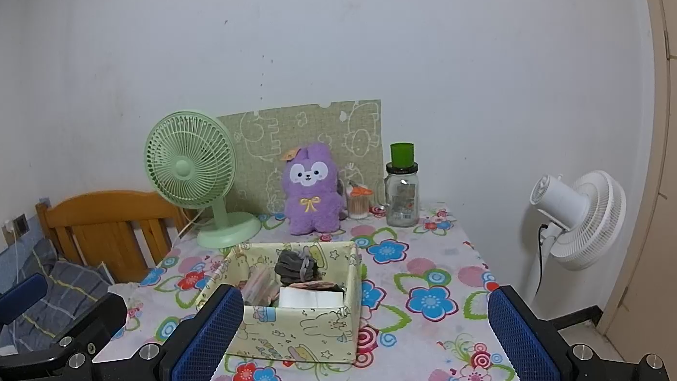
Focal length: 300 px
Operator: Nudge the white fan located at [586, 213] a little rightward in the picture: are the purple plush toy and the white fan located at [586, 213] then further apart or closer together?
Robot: Further apart.
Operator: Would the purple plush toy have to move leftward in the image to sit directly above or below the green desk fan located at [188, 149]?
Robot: Yes.
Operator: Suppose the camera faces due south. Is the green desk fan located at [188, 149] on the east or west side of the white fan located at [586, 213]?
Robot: East.
